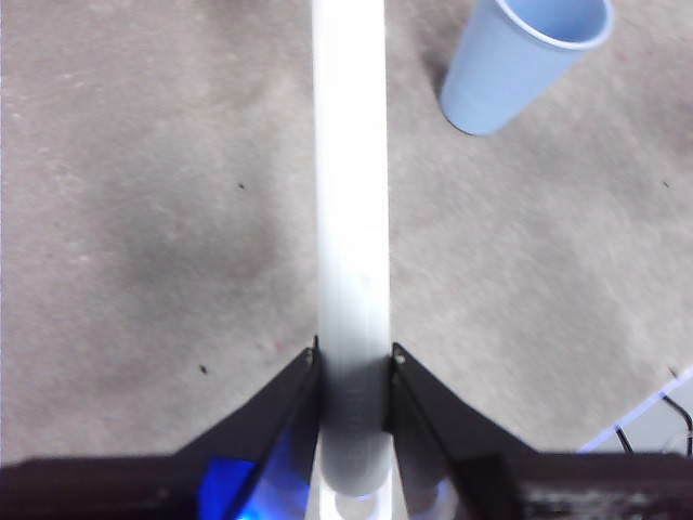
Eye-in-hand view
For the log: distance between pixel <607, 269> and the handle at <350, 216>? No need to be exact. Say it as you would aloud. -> thirty-two centimetres
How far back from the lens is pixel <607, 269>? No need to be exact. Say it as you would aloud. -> thirty-seven centimetres
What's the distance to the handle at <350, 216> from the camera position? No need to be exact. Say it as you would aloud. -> eleven centimetres
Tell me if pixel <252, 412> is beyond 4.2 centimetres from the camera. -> yes
